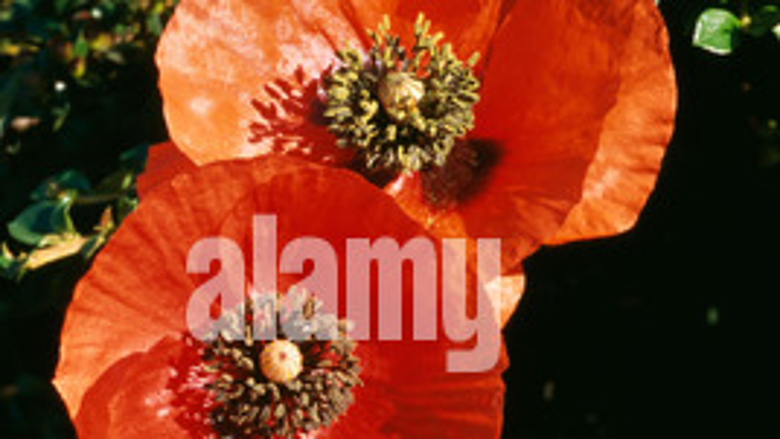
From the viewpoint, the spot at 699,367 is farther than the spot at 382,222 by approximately 103 millimeters.
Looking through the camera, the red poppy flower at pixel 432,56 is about 318 millimeters away.
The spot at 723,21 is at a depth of 328 millimeters.
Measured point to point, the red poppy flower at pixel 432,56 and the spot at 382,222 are 34 millimeters apart.
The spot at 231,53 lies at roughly 320 millimeters from the camera.
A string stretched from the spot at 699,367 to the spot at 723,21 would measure 89 millimeters.
